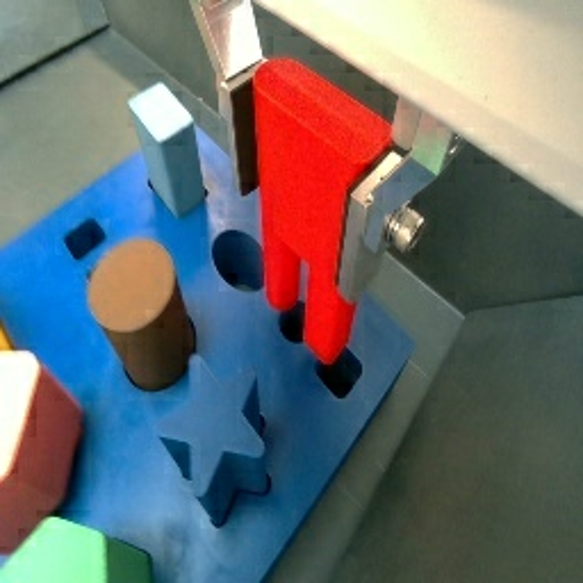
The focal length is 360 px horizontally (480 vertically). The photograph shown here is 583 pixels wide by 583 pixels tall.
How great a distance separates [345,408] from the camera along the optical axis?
0.195 metres

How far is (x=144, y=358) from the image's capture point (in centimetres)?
17.3

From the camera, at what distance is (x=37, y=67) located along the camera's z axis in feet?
1.357

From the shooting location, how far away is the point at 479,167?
234 millimetres

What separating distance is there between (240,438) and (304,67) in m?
0.106

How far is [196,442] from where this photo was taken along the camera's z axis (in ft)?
0.445

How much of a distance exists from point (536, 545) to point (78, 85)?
495mm

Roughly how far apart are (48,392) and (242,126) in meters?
0.120

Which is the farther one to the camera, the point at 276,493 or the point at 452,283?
the point at 452,283

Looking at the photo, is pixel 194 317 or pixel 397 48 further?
pixel 194 317

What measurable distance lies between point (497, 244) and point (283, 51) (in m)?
0.200

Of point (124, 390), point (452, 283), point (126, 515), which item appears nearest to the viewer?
point (126, 515)

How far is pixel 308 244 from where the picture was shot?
14.3 centimetres

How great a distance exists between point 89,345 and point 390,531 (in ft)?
0.620

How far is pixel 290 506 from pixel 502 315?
182 millimetres

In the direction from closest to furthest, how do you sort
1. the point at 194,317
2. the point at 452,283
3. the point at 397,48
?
the point at 397,48 < the point at 194,317 < the point at 452,283

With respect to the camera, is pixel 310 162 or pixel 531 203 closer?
pixel 310 162

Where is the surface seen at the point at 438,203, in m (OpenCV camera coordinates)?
(0.114, -0.049, 0.264)

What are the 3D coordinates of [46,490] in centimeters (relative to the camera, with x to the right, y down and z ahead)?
(-10.4, 6.5, 15.3)

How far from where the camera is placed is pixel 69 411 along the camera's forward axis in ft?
0.556

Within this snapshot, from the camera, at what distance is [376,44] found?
7.4 cm

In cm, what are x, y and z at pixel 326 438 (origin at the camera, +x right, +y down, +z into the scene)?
(2.2, 5.8, 18.8)

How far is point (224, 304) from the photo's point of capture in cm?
22.2
